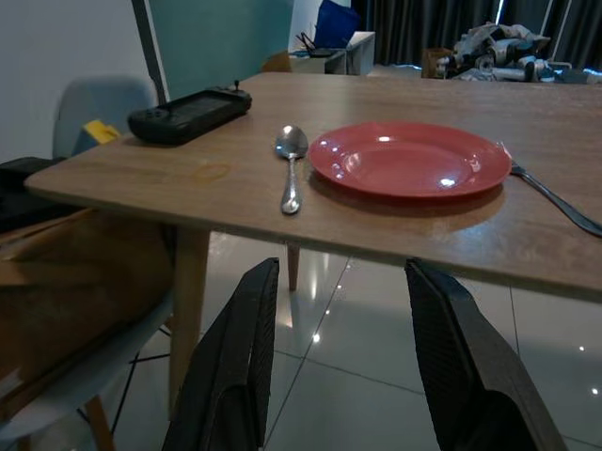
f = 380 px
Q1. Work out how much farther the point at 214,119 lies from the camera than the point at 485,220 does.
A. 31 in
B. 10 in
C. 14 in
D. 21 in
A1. B

